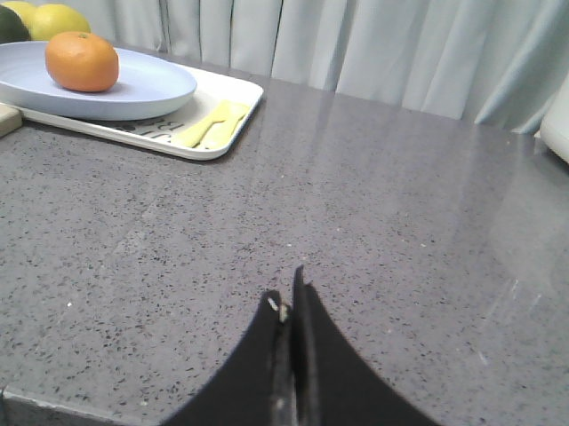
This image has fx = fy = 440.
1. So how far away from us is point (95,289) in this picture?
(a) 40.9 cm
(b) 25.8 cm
b
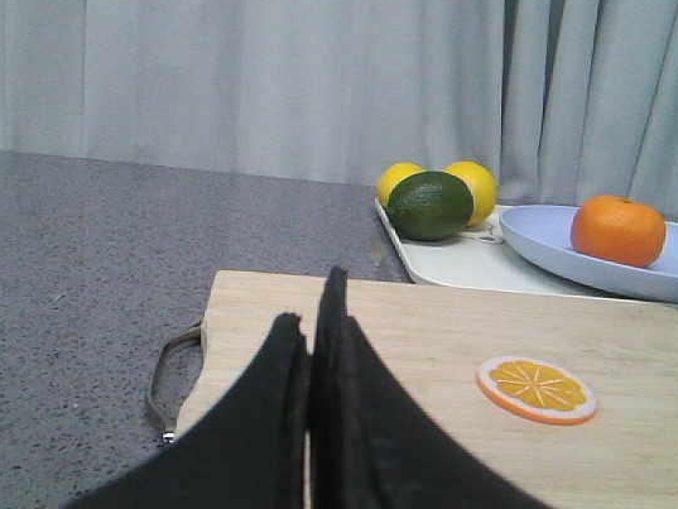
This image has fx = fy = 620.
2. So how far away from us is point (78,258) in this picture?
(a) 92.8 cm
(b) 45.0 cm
b
